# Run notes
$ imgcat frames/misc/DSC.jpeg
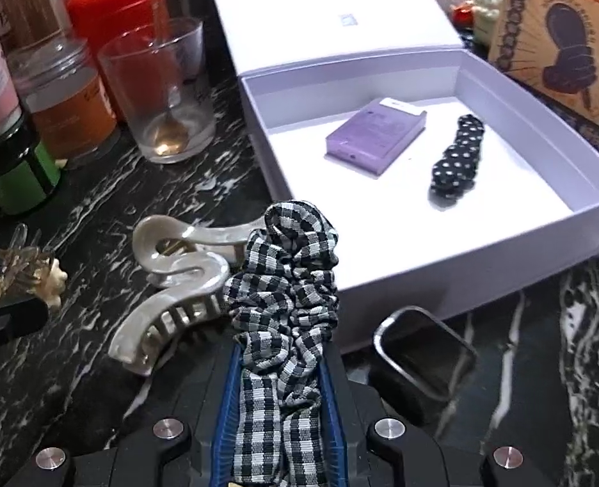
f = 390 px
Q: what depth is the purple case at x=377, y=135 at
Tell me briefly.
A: It's 30.0 cm away.
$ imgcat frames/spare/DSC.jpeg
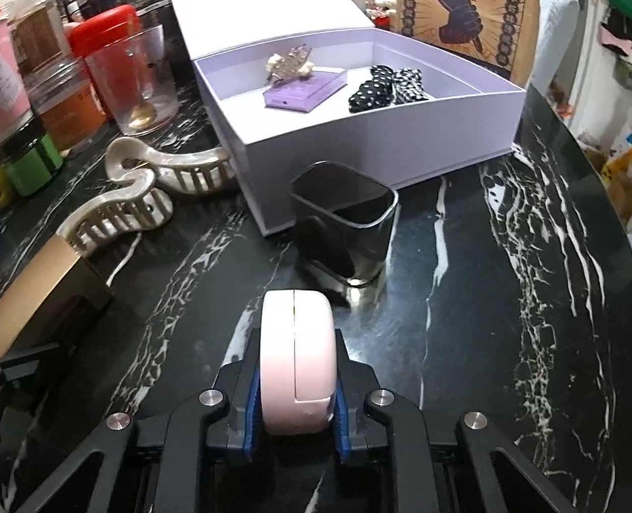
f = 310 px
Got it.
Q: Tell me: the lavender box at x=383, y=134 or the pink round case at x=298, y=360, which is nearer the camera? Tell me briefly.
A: The pink round case is closest.
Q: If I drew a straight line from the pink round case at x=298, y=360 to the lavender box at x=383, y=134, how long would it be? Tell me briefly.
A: Around 12.7 cm, point to point.
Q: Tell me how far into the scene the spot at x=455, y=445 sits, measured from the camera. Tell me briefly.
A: The depth is 6.5 cm.
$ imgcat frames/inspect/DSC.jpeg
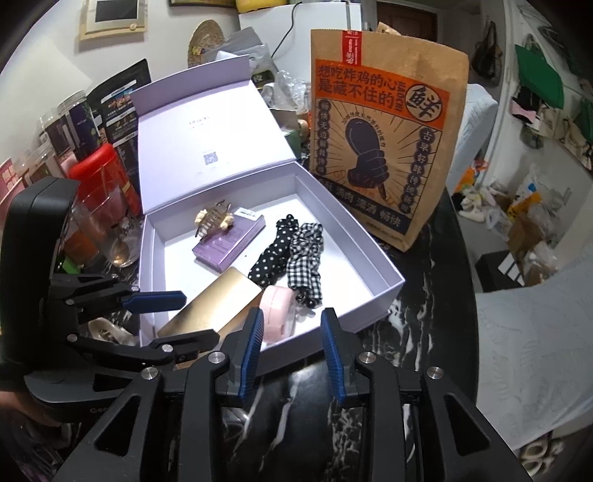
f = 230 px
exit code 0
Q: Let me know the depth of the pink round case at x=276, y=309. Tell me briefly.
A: Its depth is about 16.8 cm.
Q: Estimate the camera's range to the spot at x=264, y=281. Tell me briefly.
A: I'd say 22.8 cm.
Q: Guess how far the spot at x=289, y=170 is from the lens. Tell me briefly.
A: The spot at x=289, y=170 sits about 30.5 cm away.
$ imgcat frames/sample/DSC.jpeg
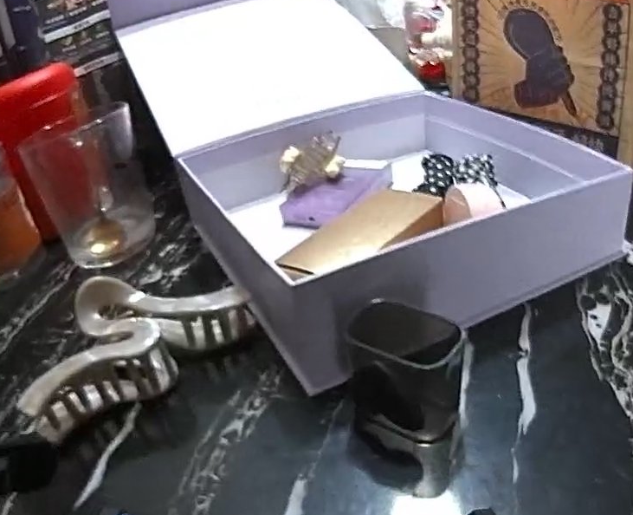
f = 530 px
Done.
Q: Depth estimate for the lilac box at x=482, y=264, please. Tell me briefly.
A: Looks like 24.9 cm.
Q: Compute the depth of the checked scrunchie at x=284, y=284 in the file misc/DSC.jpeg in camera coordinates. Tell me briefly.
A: Close to 11.8 cm.
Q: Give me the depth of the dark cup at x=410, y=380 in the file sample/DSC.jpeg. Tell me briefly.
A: Depth: 18.6 cm.
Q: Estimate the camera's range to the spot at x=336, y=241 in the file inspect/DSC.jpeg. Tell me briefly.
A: Roughly 26.5 cm.
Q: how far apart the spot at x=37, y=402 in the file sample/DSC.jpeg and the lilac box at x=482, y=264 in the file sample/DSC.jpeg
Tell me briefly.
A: Looks like 21.9 cm.
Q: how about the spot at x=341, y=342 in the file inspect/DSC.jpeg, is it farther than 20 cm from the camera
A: no
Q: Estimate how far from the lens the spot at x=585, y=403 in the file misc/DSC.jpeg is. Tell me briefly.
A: The depth is 16.7 cm.
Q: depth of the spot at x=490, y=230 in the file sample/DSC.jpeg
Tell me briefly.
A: 24.3 cm, roughly.
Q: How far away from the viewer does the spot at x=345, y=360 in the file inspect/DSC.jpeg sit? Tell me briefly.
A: The spot at x=345, y=360 in the file inspect/DSC.jpeg sits about 7.8 cm away.
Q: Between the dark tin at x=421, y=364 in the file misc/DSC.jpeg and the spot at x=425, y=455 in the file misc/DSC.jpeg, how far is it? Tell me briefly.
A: About 13.8 cm apart.
